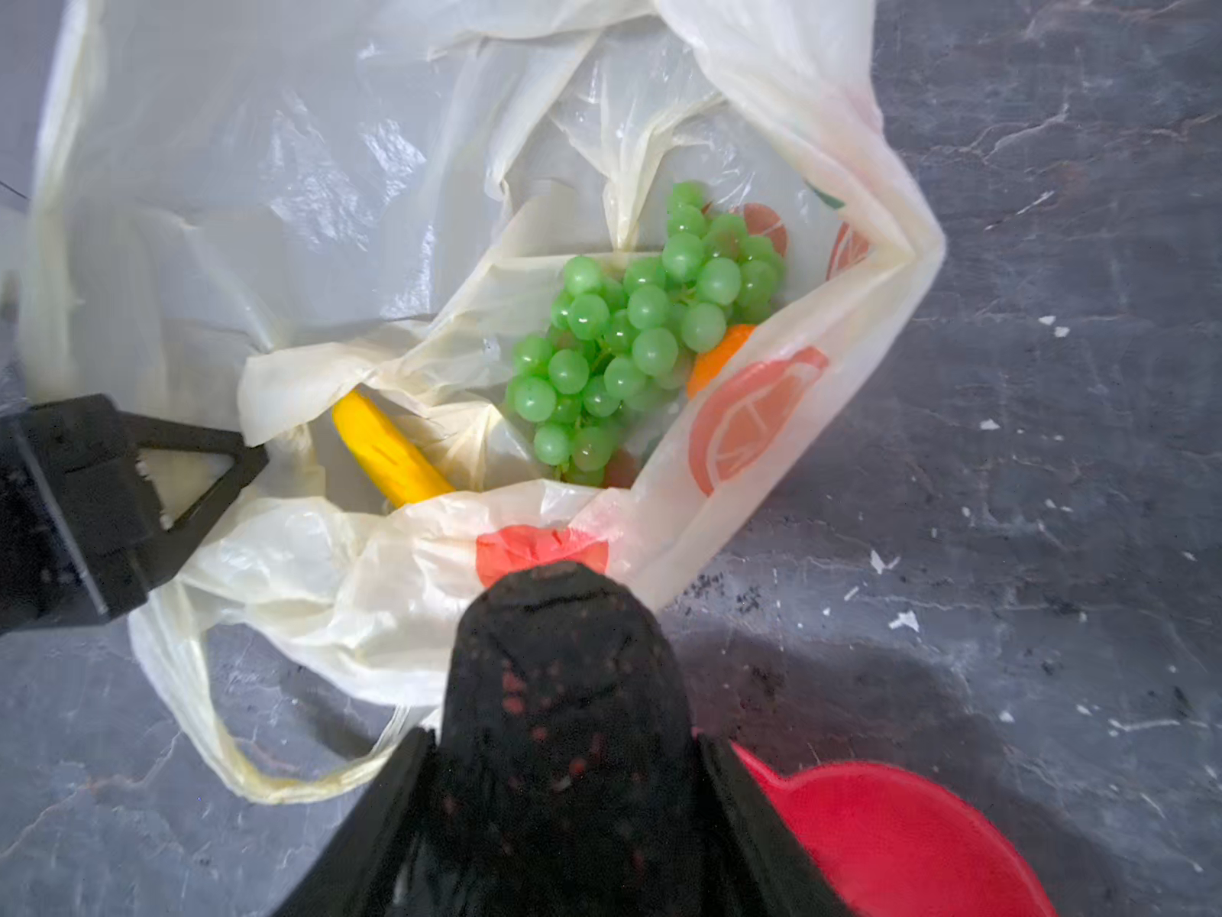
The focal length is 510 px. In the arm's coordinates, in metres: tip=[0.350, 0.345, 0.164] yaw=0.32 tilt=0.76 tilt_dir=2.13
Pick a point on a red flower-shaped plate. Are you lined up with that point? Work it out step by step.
Red flower-shaped plate: pixel (921, 841)
Going straight down, the gripper lands at: (564, 752)
Error right in the picture ≈ 0.096 m
Error up in the picture ≈ -0.048 m
Picture right, in the arm's axes = (cos(yaw), sin(yaw)) = (cos(0.32), sin(0.32)) = (0.949, 0.315)
Picture up, in the arm's axes = (-sin(yaw), cos(yaw)) = (-0.315, 0.949)
Move = error right * picture right + error up * picture up = 0.096 * (0.949, 0.315) + (-0.048) * (-0.315, 0.949) = (0.106, -0.015) m
New position = tip + move = (0.350, 0.345) + (0.106, -0.015) = (0.456, 0.330) m
Length of the move = sqrt(0.106^2 + (-0.015)^2) = 0.107 m
Lined up (within 0.02 m)? 0.107 >= 0.02, so no
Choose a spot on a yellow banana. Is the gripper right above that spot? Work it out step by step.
Yellow banana: pixel (386, 453)
Going straight down, the gripper lands at: (564, 752)
Error right in the picture ≈ -0.117 m
Error up in the picture ≈ 0.095 m
Picture right, in the arm's axes = (cos(yaw), sin(yaw)) = (cos(0.32), sin(0.32)) = (0.949, 0.315)
Picture up, in the arm's axes = (-sin(yaw), cos(yaw)) = (-0.315, 0.949)
Move = error right * picture right + error up * picture up = -0.117 * (0.949, 0.315) + 0.095 * (-0.315, 0.949) = (-0.141, 0.053) m
New position = tip + move = (0.350, 0.345) + (-0.141, 0.053) = (0.209, 0.398) m
Length of the move = sqrt((-0.141)^2 + 0.053^2) = 0.151 m
Lined up (within 0.02 m)? 0.151 >= 0.02, so no
